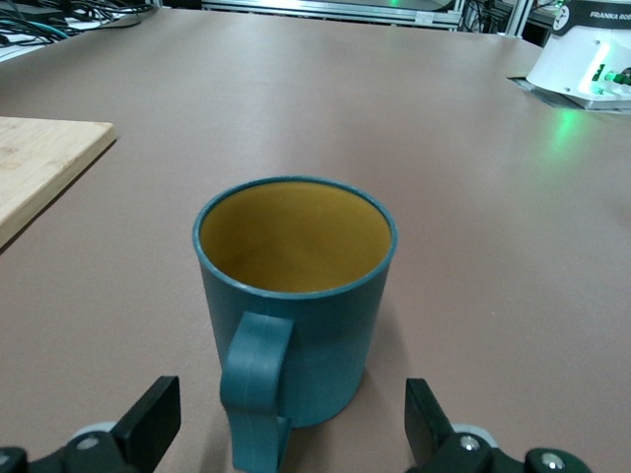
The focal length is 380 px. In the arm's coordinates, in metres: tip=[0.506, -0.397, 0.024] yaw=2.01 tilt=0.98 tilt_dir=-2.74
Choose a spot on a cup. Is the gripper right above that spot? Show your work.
Cup: pixel (294, 250)
Spot straight below the gripper: (294, 385)
Gap right in the image ≈ -0.003 m
Gap up in the image ≈ 0.064 m
Image right, in the arm's axes = (cos(yaw), sin(yaw)) = (cos(2.01), sin(2.01)) = (-0.425, 0.905)
Image up, in the arm's axes = (-sin(yaw), cos(yaw)) = (-0.905, -0.425)
Move = gap right × image right + gap up × image up = -0.003 × (-0.425, 0.905) + 0.064 × (-0.905, -0.425) = (-0.057, -0.030) m
Goal = tip + move = (0.506, -0.397) + (-0.057, -0.030) = (0.449, -0.427) m
Length of the move = √((-0.057)² + (-0.030)²) = 0.064 m
Lined up (within 0.02 m)? 0.064 ≥ 0.02, so no
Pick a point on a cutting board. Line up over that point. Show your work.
Cutting board: pixel (44, 153)
Spot straight below the gripper: (294, 385)
Gap right in the image ≈ -0.243 m
Gap up in the image ≈ 0.241 m
Image right, in the arm's axes = (cos(yaw), sin(yaw)) = (cos(2.01), sin(2.01)) = (-0.425, 0.905)
Image up, in the arm's axes = (-sin(yaw), cos(yaw)) = (-0.905, -0.425)
Move = gap right × image right + gap up × image up = -0.243 × (-0.425, 0.905) + 0.241 × (-0.905, -0.425) = (-0.115, -0.322) m
Goal = tip + move = (0.506, -0.397) + (-0.115, -0.322) = (0.391, -0.719) m
Length of the move = √((-0.115)² + (-0.322)²) = 0.342 m
Lined up already (within 0.02 m)? 0.342 ≥ 0.02, so no
